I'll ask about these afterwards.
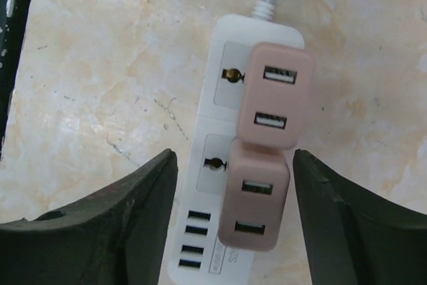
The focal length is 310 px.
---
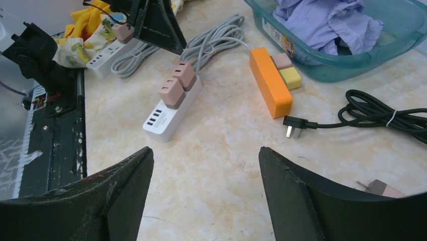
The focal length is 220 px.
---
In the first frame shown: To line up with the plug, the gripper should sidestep right.
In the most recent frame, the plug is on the right.
